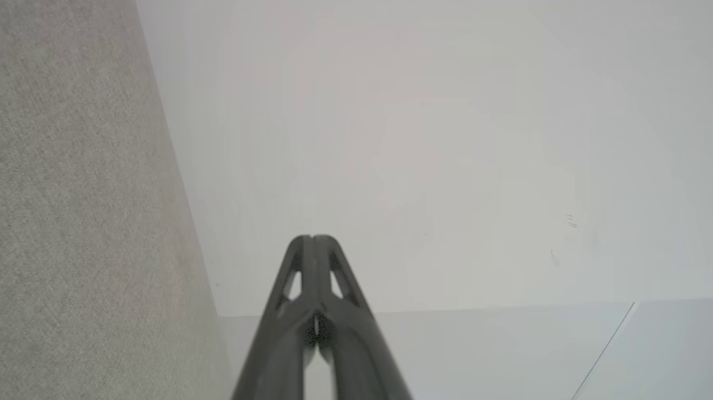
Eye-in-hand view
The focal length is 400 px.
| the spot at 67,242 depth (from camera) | 21.1 cm |
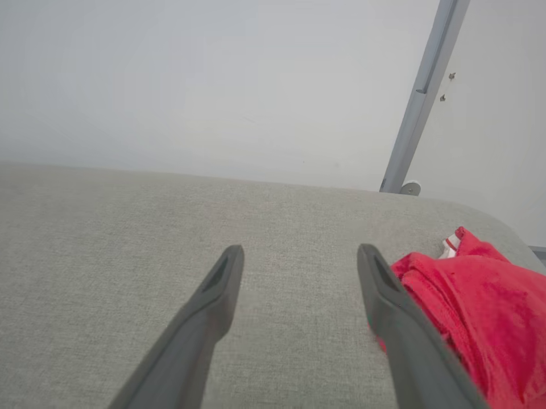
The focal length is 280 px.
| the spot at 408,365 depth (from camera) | 6.1 cm |
